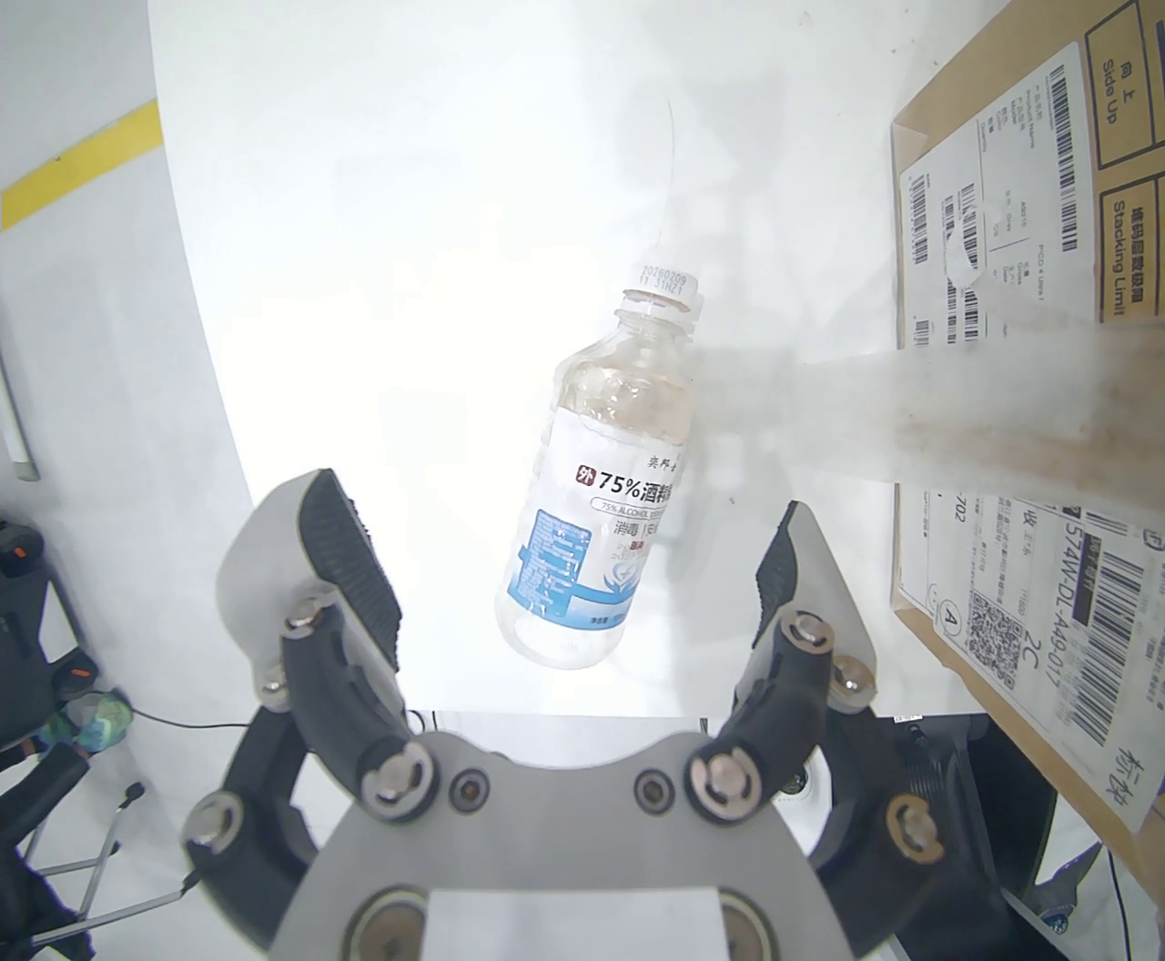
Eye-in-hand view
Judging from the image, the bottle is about 17 centimetres long.
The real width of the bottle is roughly 6 centimetres.
